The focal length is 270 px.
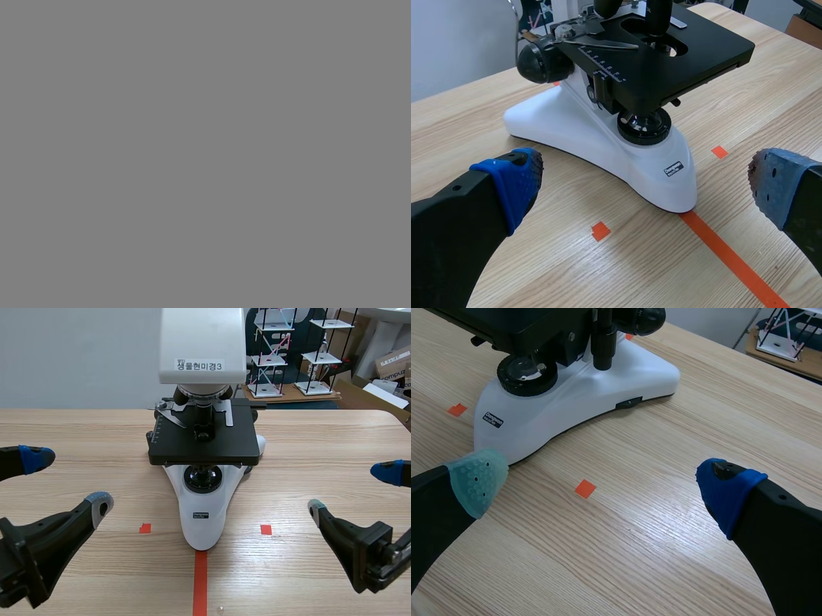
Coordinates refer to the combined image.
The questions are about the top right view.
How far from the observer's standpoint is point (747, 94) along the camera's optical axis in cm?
48.9

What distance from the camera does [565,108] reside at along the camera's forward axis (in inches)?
14.56

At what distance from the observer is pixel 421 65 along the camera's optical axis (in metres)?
1.222

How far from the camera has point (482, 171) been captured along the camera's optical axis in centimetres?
8.8

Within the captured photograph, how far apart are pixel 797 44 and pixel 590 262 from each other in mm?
651

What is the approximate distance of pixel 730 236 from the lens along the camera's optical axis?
317 millimetres

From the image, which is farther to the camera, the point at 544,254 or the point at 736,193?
the point at 736,193

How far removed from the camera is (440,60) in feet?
4.109

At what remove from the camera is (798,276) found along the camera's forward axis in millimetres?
286

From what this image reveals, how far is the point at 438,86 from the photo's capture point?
1.308 m

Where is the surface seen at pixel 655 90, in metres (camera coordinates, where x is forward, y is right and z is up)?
(0.210, 0.030, 0.049)

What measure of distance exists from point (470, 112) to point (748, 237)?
1.505 ft

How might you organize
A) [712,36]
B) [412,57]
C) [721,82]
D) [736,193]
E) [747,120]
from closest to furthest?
[712,36]
[736,193]
[747,120]
[721,82]
[412,57]

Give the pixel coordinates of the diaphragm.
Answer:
[642, 119]

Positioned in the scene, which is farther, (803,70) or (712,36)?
(803,70)

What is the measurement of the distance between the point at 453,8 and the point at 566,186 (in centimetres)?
120.3

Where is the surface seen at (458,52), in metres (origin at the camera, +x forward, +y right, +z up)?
(1.279, -0.731, 0.469)

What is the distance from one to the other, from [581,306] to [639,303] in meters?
0.060
